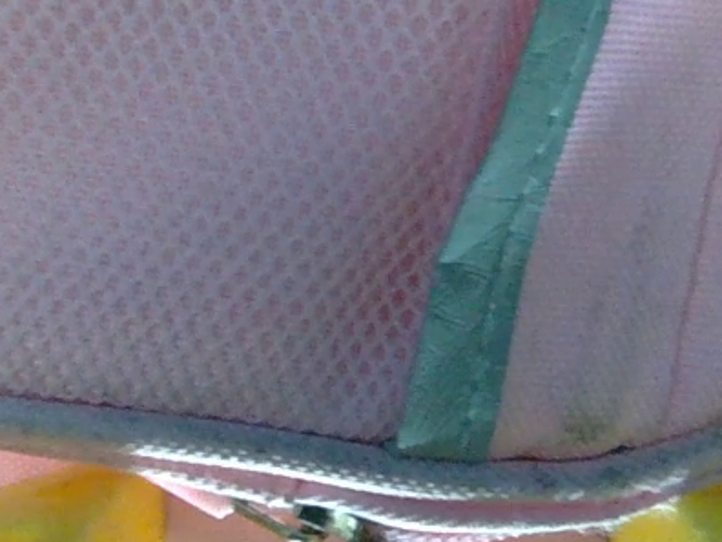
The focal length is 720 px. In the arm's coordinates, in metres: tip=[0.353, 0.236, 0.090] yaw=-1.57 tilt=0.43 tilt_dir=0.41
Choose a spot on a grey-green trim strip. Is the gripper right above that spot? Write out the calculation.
Grey-green trim strip: pixel (535, 143)
Spot straight below the gripper: (383, 488)
Error right in the picture: about 0.018 m
Error up in the picture: about 0.043 m
Picture right, in the arm's axes = (cos(yaw), sin(yaw)) = (cos(-1.57), sin(-1.57)) = (0.001, -1.000)
Picture up, in the arm's axes = (-sin(yaw), cos(yaw)) = (1.000, 0.001)
Move = error right * picture right + error up * picture up = 0.018 * (0.001, -1.000) + 0.043 * (1.000, 0.001) = (0.043, -0.018) m
New position = tip + move = (0.353, 0.236) + (0.043, -0.018) = (0.396, 0.218) m
Length of the move = sqrt(0.043^2 + (-0.018)^2) = 0.047 m
Lined up (within 0.02 m)? 0.047 >= 0.02, so no
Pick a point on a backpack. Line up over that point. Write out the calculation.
Backpack: pixel (152, 52)
Spot straight below the gripper: (383, 488)
Error right in the picture: about -0.014 m
Error up in the picture: about 0.051 m
Picture right, in the arm's axes = (cos(yaw), sin(yaw)) = (cos(-1.57), sin(-1.57)) = (0.001, -1.000)
Picture up, in the arm's axes = (-sin(yaw), cos(yaw)) = (1.000, 0.001)
Move = error right * picture right + error up * picture up = -0.014 * (0.001, -1.000) + 0.051 * (1.000, 0.001) = (0.051, 0.014) m
New position = tip + move = (0.353, 0.236) + (0.051, 0.014) = (0.404, 0.250) m
Length of the move = sqrt(0.051^2 + 0.014^2) = 0.053 m
Lined up before moving (within 0.02 m)? 0.053 >= 0.02, so no
